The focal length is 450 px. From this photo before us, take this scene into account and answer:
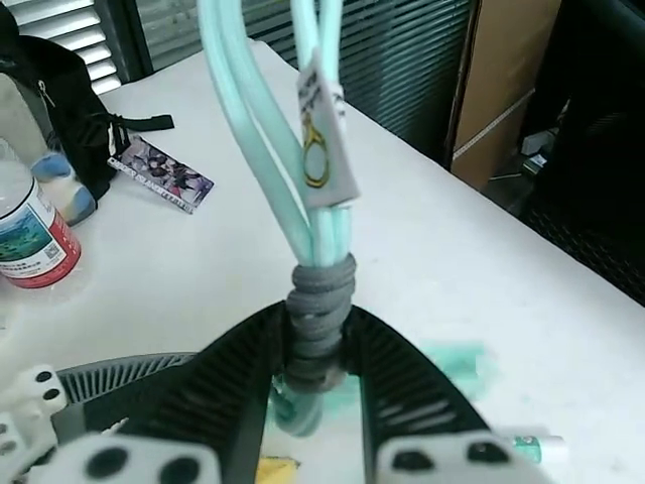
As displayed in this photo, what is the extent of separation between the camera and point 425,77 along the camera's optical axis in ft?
3.694

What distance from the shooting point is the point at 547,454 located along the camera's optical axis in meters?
0.379

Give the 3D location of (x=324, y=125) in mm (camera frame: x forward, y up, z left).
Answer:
(116, 30, 2)

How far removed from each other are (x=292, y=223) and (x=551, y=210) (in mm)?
665

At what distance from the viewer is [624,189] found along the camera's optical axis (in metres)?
0.563

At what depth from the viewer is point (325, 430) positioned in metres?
0.377

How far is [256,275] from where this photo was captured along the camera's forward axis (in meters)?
0.467

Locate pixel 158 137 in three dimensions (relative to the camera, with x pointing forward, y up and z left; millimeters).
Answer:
(576, 132, 218)

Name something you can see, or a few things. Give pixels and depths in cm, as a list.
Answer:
- printed card (161, 173): 51.6 cm
- bottle (31, 235): 36.6 cm
- black bag (63, 101): 43.0 cm

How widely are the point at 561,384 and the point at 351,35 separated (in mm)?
726

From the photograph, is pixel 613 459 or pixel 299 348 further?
pixel 613 459

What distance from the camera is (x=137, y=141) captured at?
52.9 centimetres

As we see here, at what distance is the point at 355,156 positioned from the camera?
1.929 ft

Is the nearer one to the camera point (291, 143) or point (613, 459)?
point (291, 143)

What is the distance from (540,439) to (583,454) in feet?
0.117

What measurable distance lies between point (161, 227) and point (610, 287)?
1.607 ft

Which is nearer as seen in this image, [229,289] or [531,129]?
[229,289]

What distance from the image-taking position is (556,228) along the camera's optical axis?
696 mm
